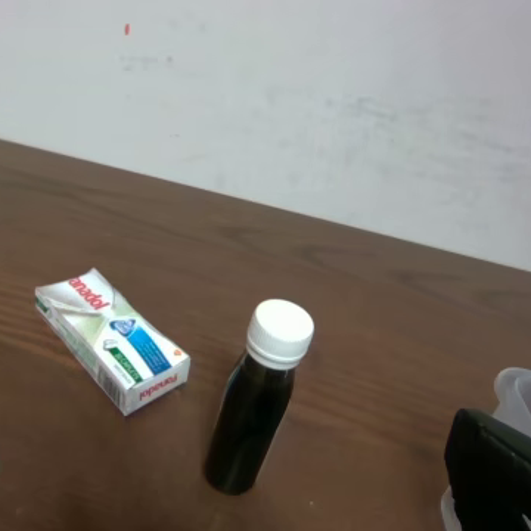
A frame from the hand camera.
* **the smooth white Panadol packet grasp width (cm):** 4.8
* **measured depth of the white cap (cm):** 22.3
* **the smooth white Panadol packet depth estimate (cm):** 29.5
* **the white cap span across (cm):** 2.8
